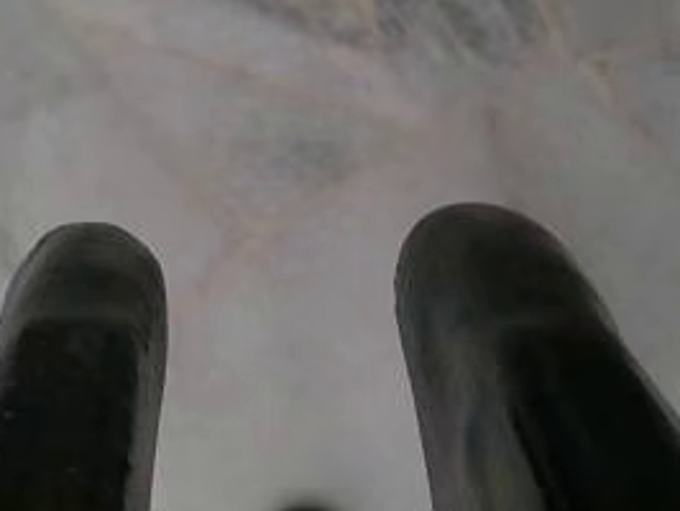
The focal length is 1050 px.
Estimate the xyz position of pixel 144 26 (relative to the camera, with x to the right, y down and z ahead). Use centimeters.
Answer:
(-12.8, -14.9, 66.7)

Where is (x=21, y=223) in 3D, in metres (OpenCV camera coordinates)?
(-0.202, -0.020, 0.645)

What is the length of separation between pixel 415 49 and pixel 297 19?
7.8 cm

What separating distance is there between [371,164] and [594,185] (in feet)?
0.46

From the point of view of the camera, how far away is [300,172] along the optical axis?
0.66m

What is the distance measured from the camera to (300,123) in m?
0.67

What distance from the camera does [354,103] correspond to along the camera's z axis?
67.2 centimetres

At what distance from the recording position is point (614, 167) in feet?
2.24

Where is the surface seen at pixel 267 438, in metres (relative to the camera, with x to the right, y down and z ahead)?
(-0.046, 0.111, 0.644)

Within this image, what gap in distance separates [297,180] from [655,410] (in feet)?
1.90

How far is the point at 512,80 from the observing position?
68.4 centimetres

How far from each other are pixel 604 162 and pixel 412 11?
155 millimetres

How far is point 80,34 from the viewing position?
26.09 inches

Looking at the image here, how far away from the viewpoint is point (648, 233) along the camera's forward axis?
681 mm

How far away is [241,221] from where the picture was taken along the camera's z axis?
0.66 m

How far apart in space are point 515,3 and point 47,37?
0.31m

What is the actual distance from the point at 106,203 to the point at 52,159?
4.5 cm

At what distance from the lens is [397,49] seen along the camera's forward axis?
2.229ft
